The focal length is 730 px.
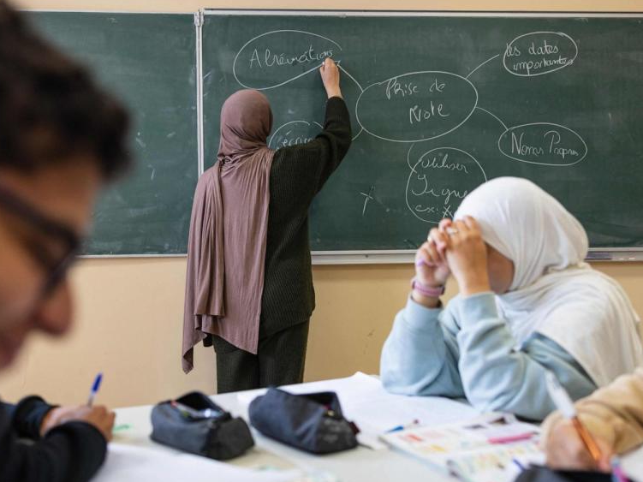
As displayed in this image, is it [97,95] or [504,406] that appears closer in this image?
[97,95]

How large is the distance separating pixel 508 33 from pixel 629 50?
0.63 m

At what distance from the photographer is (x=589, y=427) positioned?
4.01ft

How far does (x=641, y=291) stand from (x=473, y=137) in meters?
1.16

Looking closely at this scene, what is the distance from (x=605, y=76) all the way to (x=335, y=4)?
4.56ft

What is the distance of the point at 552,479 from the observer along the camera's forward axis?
0.92 metres

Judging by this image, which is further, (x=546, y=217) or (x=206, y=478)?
(x=546, y=217)

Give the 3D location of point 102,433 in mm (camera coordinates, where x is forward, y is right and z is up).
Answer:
(1247, -372, -328)

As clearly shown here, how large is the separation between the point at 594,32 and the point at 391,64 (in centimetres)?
104

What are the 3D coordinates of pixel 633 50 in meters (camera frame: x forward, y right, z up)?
(3.58, 1.56, 0.95)

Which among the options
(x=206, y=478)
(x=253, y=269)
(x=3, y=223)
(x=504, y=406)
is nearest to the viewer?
(x=3, y=223)

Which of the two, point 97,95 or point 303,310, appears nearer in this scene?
point 97,95

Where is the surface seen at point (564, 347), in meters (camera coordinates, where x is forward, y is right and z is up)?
(1.52, 0.51, -0.22)

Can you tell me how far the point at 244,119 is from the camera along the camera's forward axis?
3.12m

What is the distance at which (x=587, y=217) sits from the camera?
356cm

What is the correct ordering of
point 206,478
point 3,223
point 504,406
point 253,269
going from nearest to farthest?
point 3,223 < point 206,478 < point 504,406 < point 253,269

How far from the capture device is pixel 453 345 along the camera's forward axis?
6.03 feet

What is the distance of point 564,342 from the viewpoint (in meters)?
1.52

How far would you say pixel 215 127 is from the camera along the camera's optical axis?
3.47 metres

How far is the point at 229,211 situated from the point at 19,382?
4.45ft

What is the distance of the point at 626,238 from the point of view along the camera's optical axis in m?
3.58

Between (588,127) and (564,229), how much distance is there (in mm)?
2059

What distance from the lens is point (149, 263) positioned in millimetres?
3491
